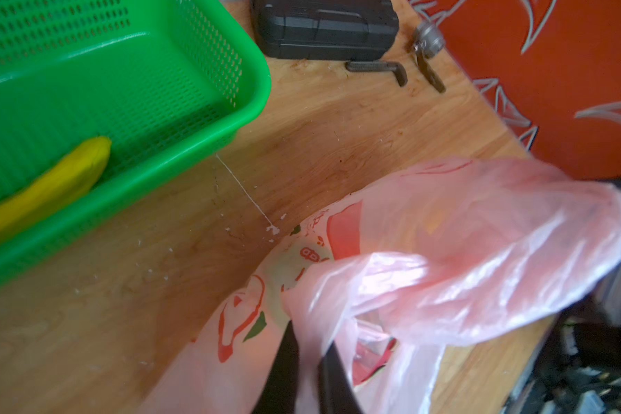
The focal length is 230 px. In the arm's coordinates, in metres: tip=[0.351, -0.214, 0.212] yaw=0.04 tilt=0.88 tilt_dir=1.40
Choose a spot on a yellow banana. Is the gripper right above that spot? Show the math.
Yellow banana: pixel (47, 192)
Going straight down, the gripper lands at: (304, 333)
Error right in the image ≈ -0.209 m
Error up in the image ≈ 0.100 m
Image right, in the arm's axes = (cos(yaw), sin(yaw)) = (cos(0.04), sin(0.04)) = (0.999, 0.040)
Image up, in the arm's axes = (-sin(yaw), cos(yaw)) = (-0.040, 0.999)
Move = error right * image right + error up * image up = -0.209 * (0.999, 0.040) + 0.100 * (-0.040, 0.999) = (-0.213, 0.092) m
New position = tip + move = (0.351, -0.214) + (-0.213, 0.092) = (0.138, -0.122) m
Length of the move = sqrt((-0.213)^2 + 0.092^2) = 0.232 m
Lined up (within 0.02 m)? 0.232 >= 0.02, so no
